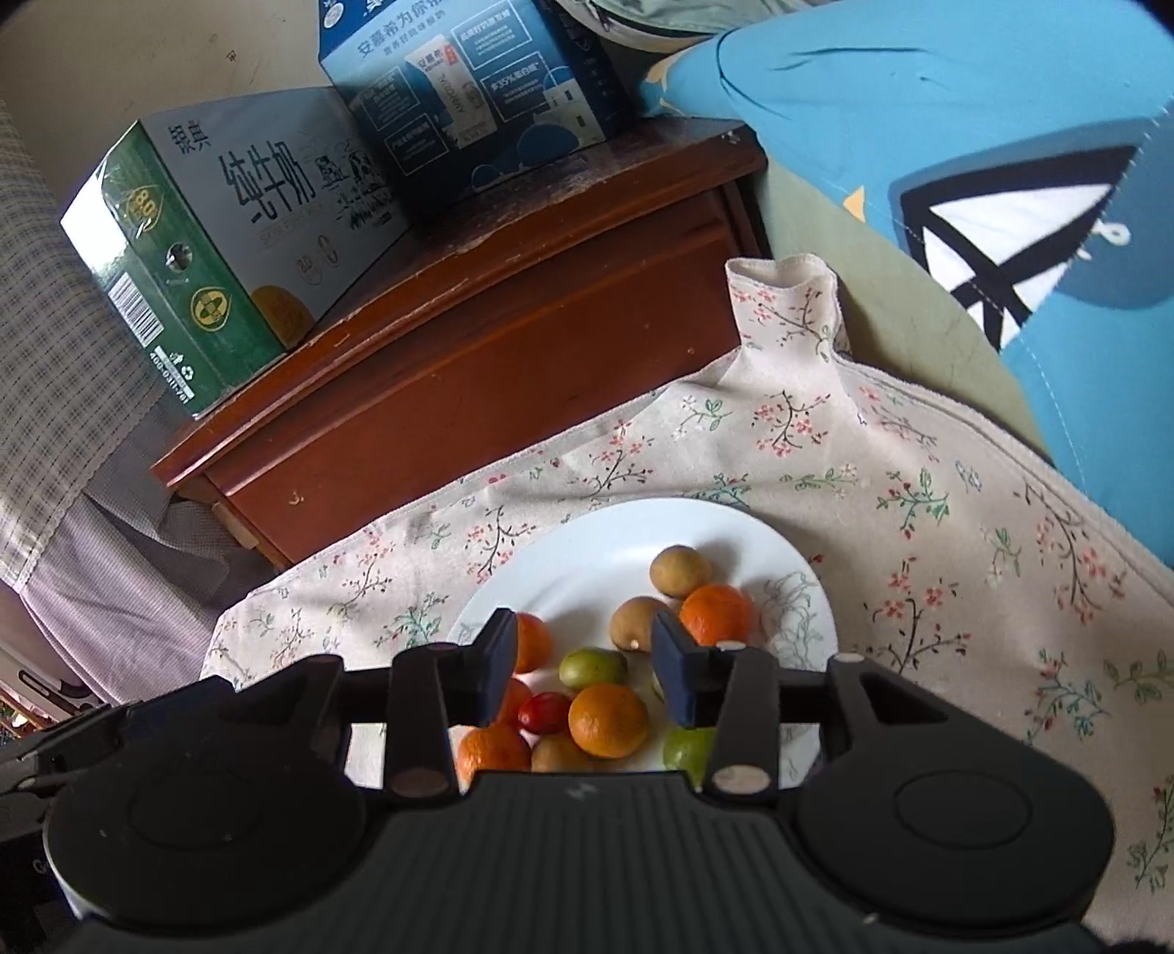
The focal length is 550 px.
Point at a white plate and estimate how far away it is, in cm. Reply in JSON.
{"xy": [572, 577], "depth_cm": 30.0}
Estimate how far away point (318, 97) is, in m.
0.38
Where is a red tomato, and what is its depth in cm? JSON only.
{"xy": [544, 713], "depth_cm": 22.2}
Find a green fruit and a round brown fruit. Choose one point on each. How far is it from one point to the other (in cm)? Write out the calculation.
Green fruit: pixel (585, 667), depth ≈ 23.3 cm
Round brown fruit: pixel (679, 571), depth ≈ 24.7 cm
Gap across the image ≈ 6.0 cm
Depth gap = 24.7 − 23.3 = 1.4 cm
Distance = √(gap across the image² + depth gap²) = √(6.0² + 1.4²) = 6.2 cm
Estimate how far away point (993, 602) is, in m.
0.18
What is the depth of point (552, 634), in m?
0.28
